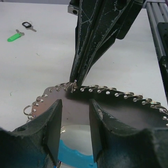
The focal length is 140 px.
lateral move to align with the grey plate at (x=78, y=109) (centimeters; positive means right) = +0.4
